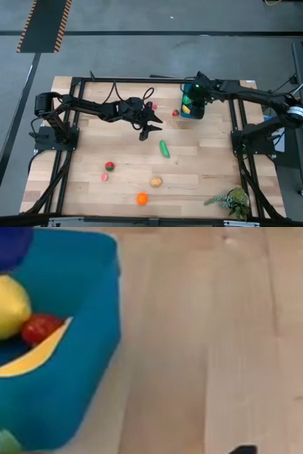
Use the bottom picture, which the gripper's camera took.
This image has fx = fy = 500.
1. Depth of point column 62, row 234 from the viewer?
13.1 in from the camera.
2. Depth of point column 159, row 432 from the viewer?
11.4 in from the camera.
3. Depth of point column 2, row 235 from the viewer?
9.2 in from the camera.
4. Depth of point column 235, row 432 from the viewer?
11.1 in from the camera.
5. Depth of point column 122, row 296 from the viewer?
15.4 in from the camera.
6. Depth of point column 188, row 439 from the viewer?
11.2 in from the camera.
